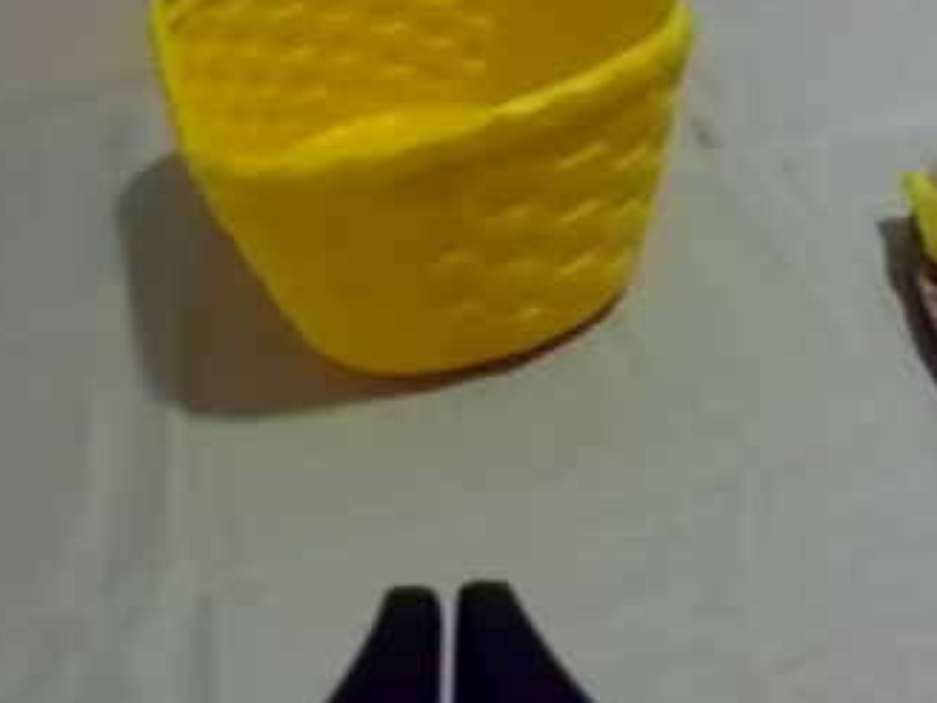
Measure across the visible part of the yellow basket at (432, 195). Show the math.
Real size ≈ 17.2 cm
Opposite edges: (198, 191), (680, 79)
Size in pixels = √((680 − 198)² + (191 − 79)²) = 495 px
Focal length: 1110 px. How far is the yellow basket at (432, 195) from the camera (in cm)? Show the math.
Depth = focal length × real size ÷ size in pixels = 1110 × 17.2 ÷ 495 = 38.6 cm
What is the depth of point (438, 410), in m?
0.412
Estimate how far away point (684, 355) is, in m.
0.410
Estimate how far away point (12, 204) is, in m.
0.585
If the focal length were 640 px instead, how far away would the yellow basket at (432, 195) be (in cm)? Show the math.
Depth = focal length × real size ÷ size in pixels = 640 × 17.2 ÷ 495 = 22.2 cm
